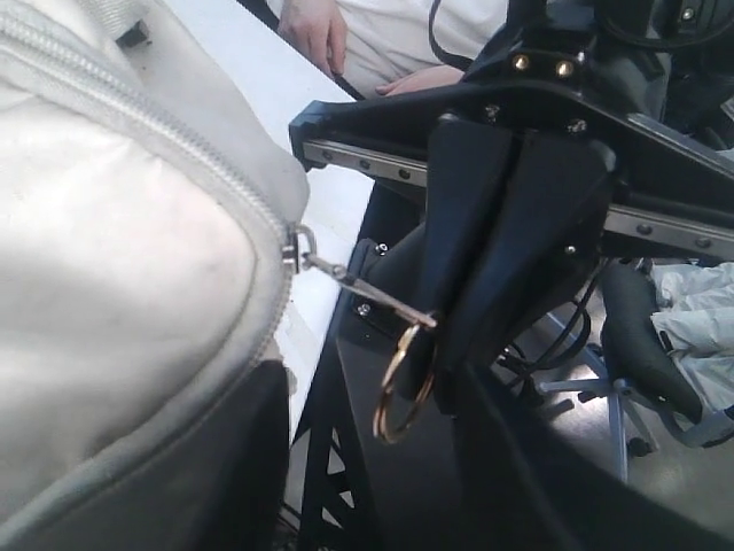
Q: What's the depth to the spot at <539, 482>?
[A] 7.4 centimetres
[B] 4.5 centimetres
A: A
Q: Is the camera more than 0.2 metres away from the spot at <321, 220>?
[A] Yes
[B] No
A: A
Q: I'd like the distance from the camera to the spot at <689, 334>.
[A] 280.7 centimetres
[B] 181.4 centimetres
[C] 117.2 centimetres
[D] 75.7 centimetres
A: B
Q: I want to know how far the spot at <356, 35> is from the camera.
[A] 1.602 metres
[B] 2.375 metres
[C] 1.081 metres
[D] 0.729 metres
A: D
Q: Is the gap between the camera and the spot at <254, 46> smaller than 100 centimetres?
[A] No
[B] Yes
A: B
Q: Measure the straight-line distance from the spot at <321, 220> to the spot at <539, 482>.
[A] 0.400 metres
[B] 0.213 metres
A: A
